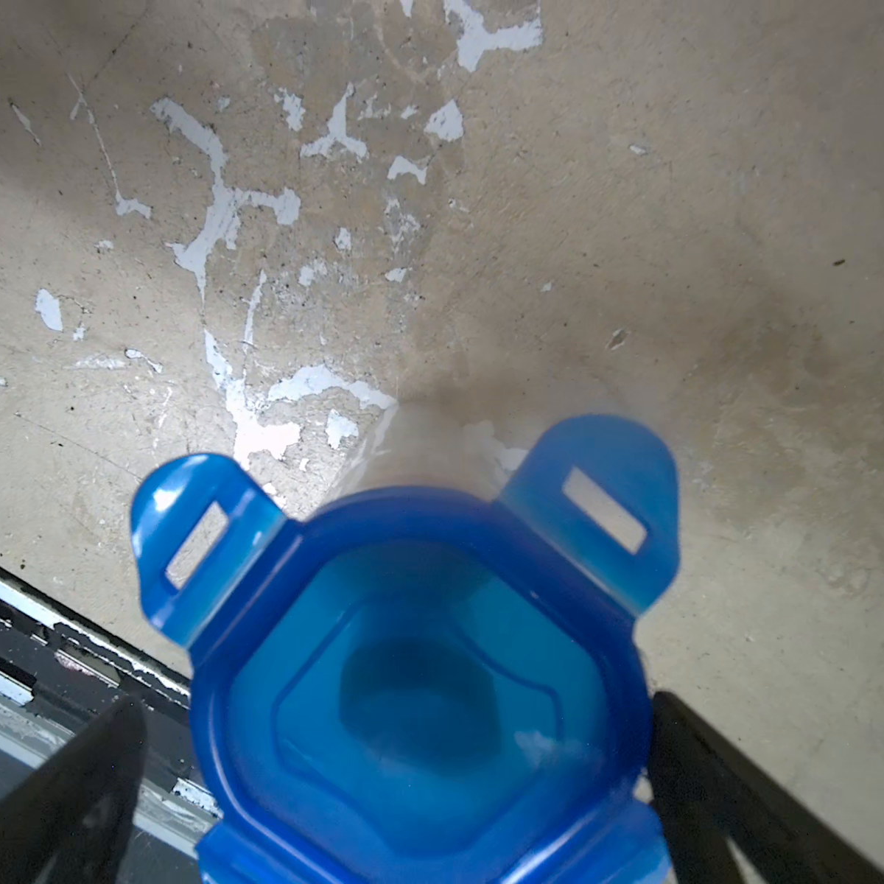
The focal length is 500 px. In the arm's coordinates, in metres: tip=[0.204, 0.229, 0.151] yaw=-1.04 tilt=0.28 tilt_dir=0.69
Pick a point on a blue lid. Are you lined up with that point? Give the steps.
Blue lid: pixel (421, 697)
Where the gripper would land: (393, 724)
Error right in the picture ≈ 0.005 m
Error up in the picture ≈ 0.007 m
Picture right, in the arm's axes = (cos(yaw), sin(yaw)) = (cos(-1.04), sin(-1.04)) = (0.506, -0.862)
Picture up, in the arm's axes = (-sin(yaw), cos(yaw)) = (0.862, 0.506)
Move = error right * picture right + error up * picture up = 0.005 * (0.506, -0.862) + 0.007 * (0.862, 0.506) = (0.009, -0.001) m
Goal = tip + move = (0.204, 0.229) + (0.009, -0.001) = (0.213, 0.228) m
Length of the move = sqrt(0.009^2 + (-0.001)^2) = 0.009 m
Lined up (within 0.02 m)? 0.009 < 0.02, so yes
